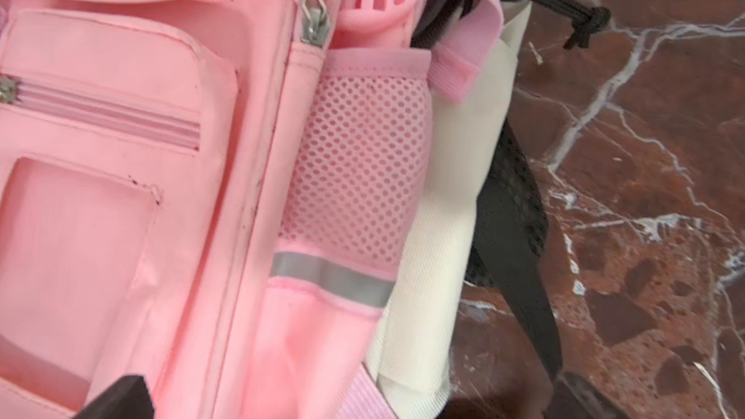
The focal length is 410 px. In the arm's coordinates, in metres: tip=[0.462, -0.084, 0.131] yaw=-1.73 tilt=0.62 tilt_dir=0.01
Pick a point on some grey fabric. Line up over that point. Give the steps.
Grey fabric: at (335, 278)
Going straight down, the gripper lands at: (365, 335)
Error right in the picture ≈ -0.011 m
Error up in the picture ≈ 0.018 m
Picture right, in the arm's axes = (cos(yaw), sin(yaw)) = (cos(-1.73), sin(-1.73)) = (-0.159, -0.987)
Picture up, in the arm's axes = (-sin(yaw), cos(yaw)) = (0.987, -0.159)
Move = error right · picture right + error up · picture up = -0.011 · (-0.159, -0.987) + 0.018 · (0.987, -0.159) = (0.020, 0.008) m
Target = tip + move = (0.462, -0.084) + (0.020, 0.008) = (0.482, -0.076) m
Length of the move = √(0.020² + 0.008²) = 0.022 m
Lined up before moving (within 0.02 m)? 0.022 ≥ 0.02, so no
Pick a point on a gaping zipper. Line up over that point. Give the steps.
Gaping zipper: at (8, 91)
Going straight down, the gripper lands at: (365, 335)
Error right in the picture ≈ -0.139 m
Error up in the picture ≈ 0.086 m
Picture right, in the arm's axes = (cos(yaw), sin(yaw)) = (cos(-1.73), sin(-1.73)) = (-0.159, -0.987)
Picture up, in the arm's axes = (-sin(yaw), cos(yaw)) = (0.987, -0.159)
Move = error right · picture right + error up · picture up = -0.139 · (-0.159, -0.987) + 0.086 · (0.987, -0.159) = (0.107, 0.124) m
Target = tip + move = (0.462, -0.084) + (0.107, 0.124) = (0.569, 0.040) m
Length of the move = √(0.107² + 0.124²) = 0.164 m
Lined up before moving (within 0.02 m)? 0.164 ≥ 0.02, so no
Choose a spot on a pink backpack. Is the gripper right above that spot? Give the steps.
Pink backpack: at (101, 94)
Going straight down, the gripper lands at: (365, 335)
Error right in the picture ≈ -0.097 m
Error up in the picture ≈ 0.083 m
Picture right, in the arm's axes = (cos(yaw), sin(yaw)) = (cos(-1.73), sin(-1.73)) = (-0.159, -0.987)
Picture up, in the arm's axes = (-sin(yaw), cos(yaw)) = (0.987, -0.159)
Move = error right · picture right + error up · picture up = -0.097 · (-0.159, -0.987) + 0.083 · (0.987, -0.159) = (0.097, 0.083) m
Target = tip + move = (0.462, -0.084) + (0.097, 0.083) = (0.559, -0.001) m
Length of the move = √(0.097² + 0.083²) = 0.128 m
Lined up (within 0.02 m)? 0.128 ≥ 0.02, so no
